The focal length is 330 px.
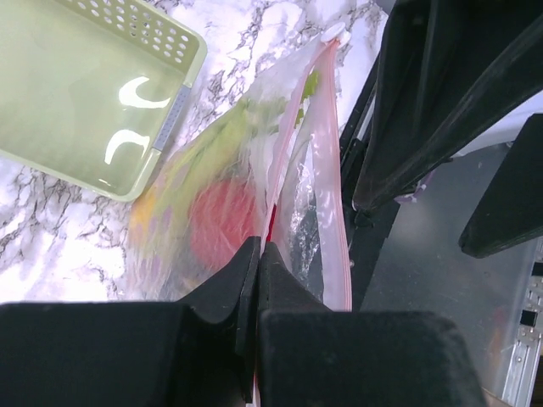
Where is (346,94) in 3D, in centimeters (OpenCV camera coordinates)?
(12.2, -18.9, 55.4)

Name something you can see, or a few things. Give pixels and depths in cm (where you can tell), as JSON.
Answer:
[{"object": "red fake food", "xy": [223, 223]}, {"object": "zip-top bag", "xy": [212, 161]}, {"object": "basket", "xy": [75, 94], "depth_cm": 39.1}]

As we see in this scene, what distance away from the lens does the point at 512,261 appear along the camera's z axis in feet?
2.263

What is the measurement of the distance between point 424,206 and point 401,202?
0.054 m

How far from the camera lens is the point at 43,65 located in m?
0.380

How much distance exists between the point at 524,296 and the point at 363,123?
20.51 inches

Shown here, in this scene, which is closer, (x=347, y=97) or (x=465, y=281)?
(x=347, y=97)

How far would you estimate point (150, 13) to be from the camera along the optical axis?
1.183 ft

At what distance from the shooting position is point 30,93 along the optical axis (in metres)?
0.372

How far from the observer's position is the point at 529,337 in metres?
0.675

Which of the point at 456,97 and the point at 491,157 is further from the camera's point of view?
the point at 491,157

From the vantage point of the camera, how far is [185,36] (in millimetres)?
377

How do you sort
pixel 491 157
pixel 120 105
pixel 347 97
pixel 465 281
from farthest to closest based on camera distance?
pixel 491 157 > pixel 465 281 > pixel 347 97 > pixel 120 105

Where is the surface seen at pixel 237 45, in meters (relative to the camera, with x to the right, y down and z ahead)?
(-0.052, -0.237, 0.483)

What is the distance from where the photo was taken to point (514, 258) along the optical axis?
0.694 metres

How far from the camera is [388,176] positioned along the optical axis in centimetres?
12.5

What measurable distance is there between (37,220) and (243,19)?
0.387m

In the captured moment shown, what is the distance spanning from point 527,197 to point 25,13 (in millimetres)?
508
